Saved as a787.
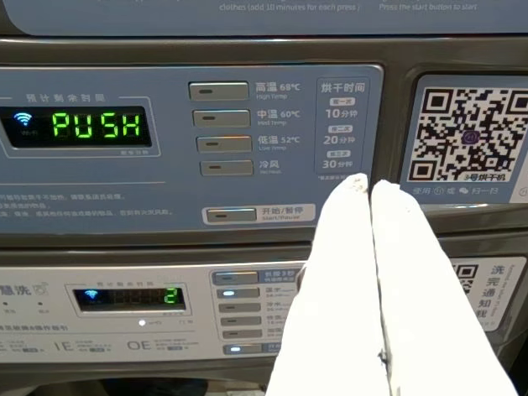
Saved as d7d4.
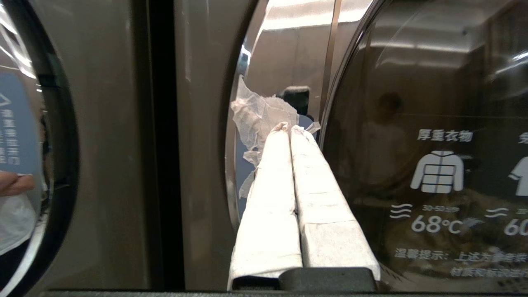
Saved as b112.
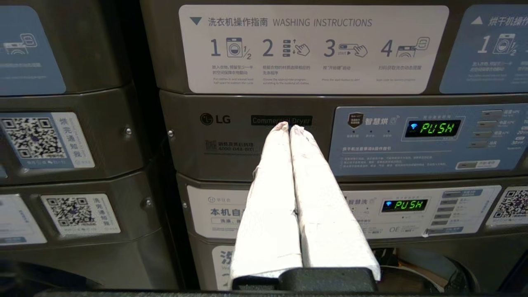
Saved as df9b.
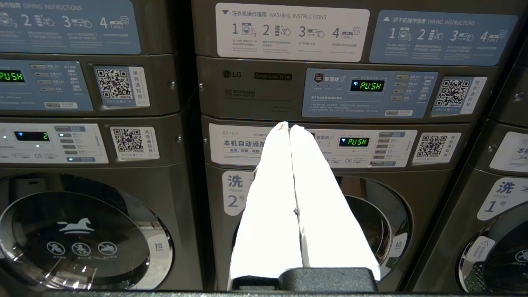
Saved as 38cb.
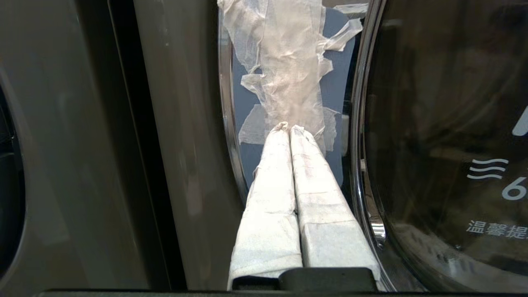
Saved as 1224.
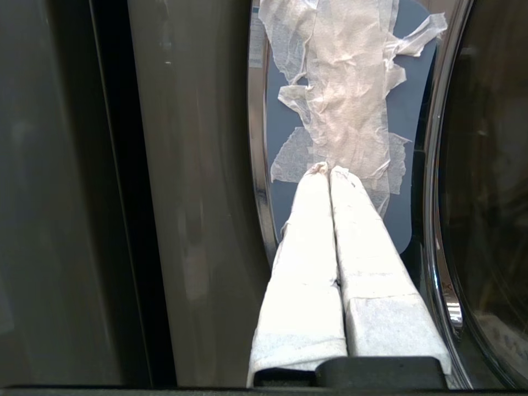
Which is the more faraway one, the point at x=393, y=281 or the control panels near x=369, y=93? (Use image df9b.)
The point at x=393, y=281.
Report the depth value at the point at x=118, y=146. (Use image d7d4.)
29.5 centimeters.
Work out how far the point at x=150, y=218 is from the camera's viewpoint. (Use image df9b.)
75.5 centimeters.
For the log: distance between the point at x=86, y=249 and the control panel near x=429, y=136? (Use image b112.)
57.6 centimeters.
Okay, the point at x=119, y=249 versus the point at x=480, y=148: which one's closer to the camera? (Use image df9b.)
The point at x=480, y=148.
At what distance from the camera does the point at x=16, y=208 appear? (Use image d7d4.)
28.3 centimeters.
